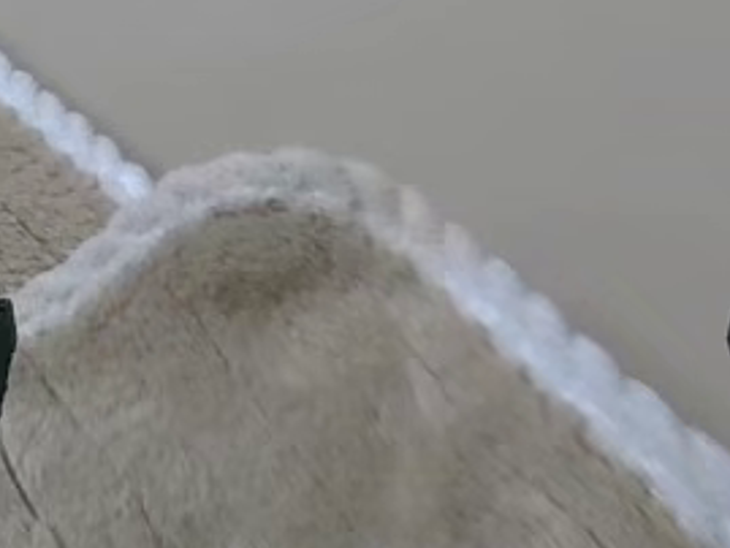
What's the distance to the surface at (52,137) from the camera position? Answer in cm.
20.3 cm
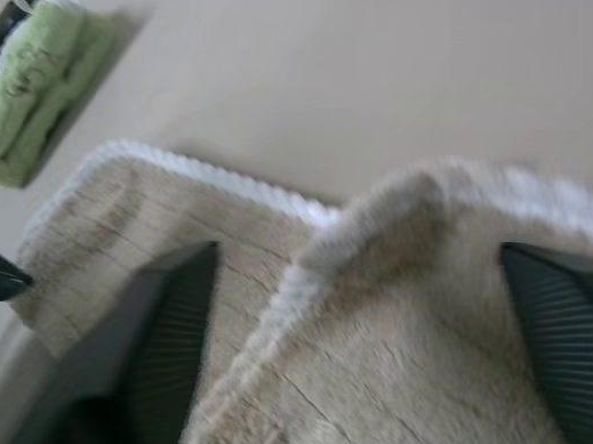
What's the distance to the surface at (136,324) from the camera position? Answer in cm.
6.4 cm
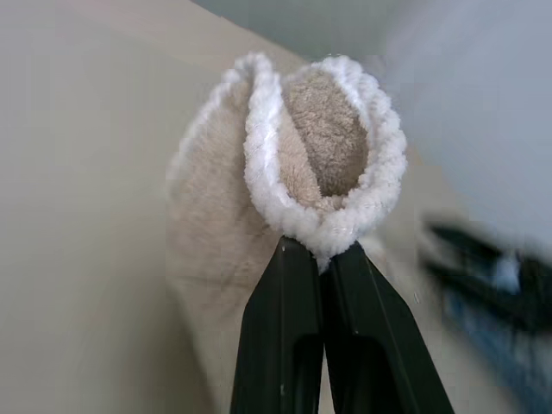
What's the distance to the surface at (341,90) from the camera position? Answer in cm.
10.4 cm
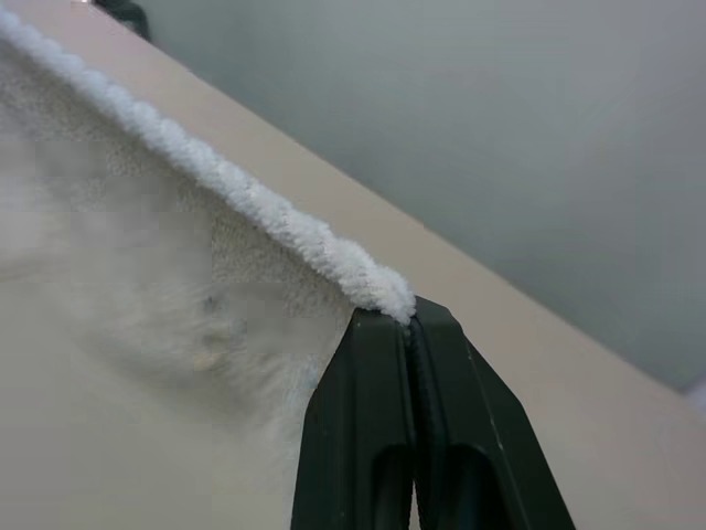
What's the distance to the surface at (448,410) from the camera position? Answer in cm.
6.3 cm
